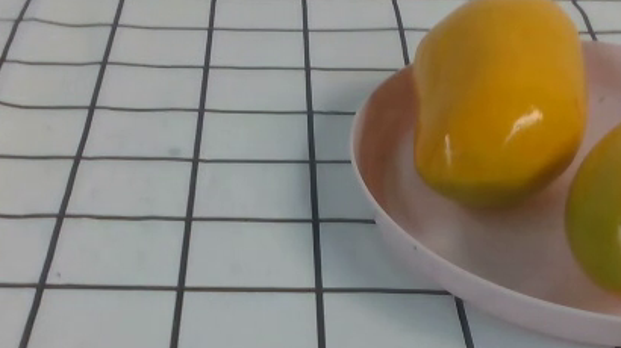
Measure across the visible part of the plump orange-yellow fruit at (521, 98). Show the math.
Physical size: about 5.7 cm
Edges: (419, 100), (585, 97)
Size in the image = sqrt((585 - 419)^2 + (100 - 97)^2) = 166 px
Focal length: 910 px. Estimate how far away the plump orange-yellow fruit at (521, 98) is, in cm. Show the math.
Depth = focal length * physical size / size in the image = 910 * 5.7 / 166 = 31.2 cm
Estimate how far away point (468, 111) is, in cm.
30.6
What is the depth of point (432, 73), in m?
0.331
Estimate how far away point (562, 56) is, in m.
0.319
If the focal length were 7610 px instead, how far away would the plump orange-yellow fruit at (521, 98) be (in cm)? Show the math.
Depth = focal length * physical size / size in the image = 7610 * 5.7 / 166 = 261.3 cm
